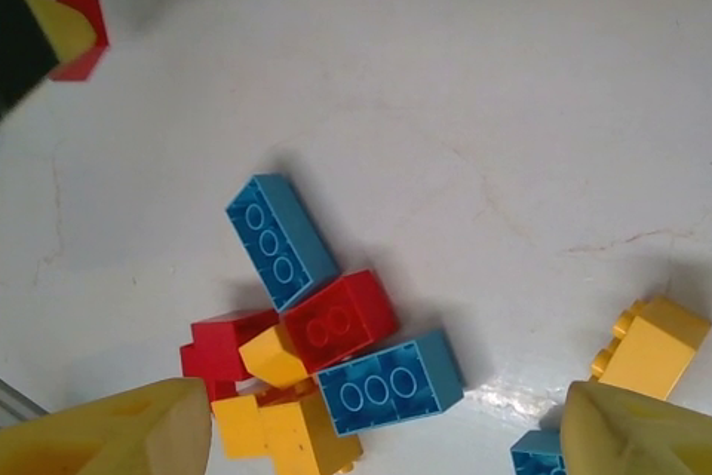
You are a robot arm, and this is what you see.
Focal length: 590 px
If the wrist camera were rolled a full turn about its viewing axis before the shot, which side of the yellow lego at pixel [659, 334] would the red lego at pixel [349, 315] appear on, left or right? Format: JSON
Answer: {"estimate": "left"}
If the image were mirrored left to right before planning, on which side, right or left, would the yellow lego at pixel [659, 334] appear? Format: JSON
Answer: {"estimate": "left"}
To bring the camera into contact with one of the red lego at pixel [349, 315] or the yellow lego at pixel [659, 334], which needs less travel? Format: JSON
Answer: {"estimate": "the yellow lego"}
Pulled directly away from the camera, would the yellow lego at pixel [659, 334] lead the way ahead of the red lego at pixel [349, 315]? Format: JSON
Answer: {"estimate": "no"}
